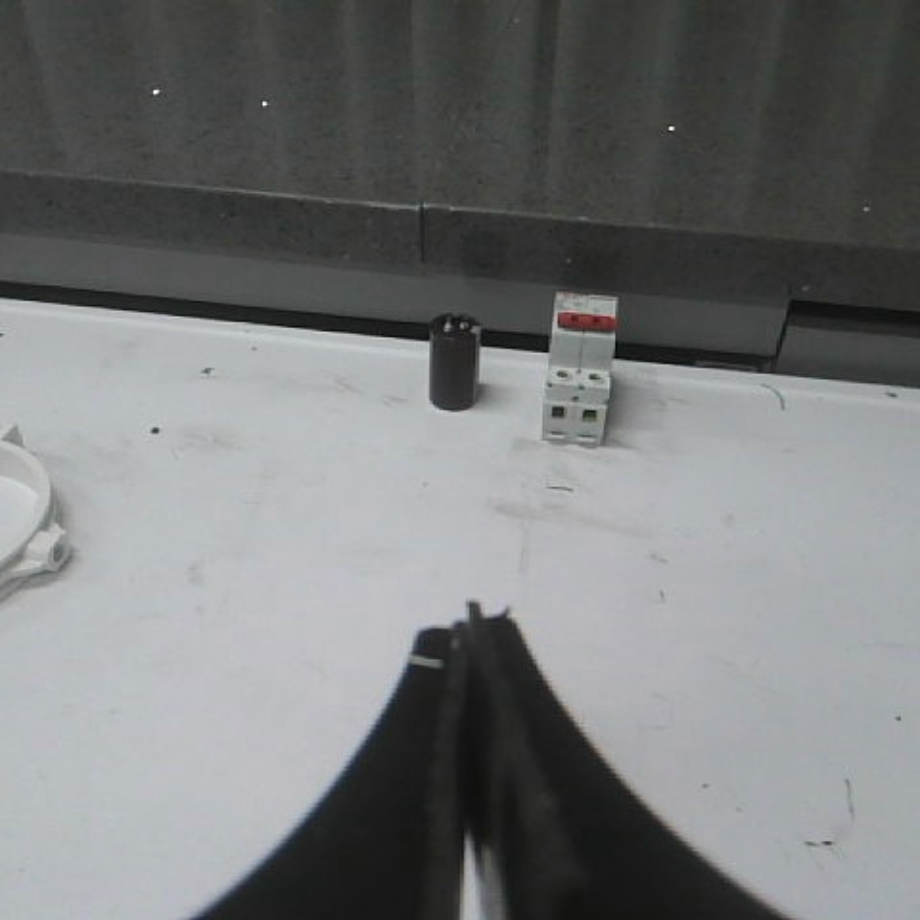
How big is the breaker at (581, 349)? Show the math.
Actual size ≈ 8.3 cm
Endpoints: (572, 442), (587, 295)
Apparent size = sqrt((587 - 572)^2 + (442 - 295)^2) = 148 px
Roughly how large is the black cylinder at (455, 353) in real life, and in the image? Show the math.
Actual size ≈ 5.6 cm
Endpoints: (455, 315), (455, 409)
Apparent size = 409 - 315 = 94 px
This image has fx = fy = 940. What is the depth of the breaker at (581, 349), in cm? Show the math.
Depth = focal length * actual size / apparent size = 940 * 8.3 / 148 = 52.7 cm
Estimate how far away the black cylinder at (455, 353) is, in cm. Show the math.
Depth = focal length * actual size / apparent size = 940 * 5.6 / 94 = 56.0 cm
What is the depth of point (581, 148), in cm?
63.3
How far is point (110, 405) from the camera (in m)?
0.559
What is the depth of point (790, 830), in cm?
35.6
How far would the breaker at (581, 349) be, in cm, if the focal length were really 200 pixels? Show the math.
Depth = focal length * actual size / apparent size = 200 * 8.3 / 148 = 11.2 cm
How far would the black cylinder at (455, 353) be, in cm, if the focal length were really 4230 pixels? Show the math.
Depth = focal length * actual size / apparent size = 4230 * 5.6 / 94 = 252.0 cm
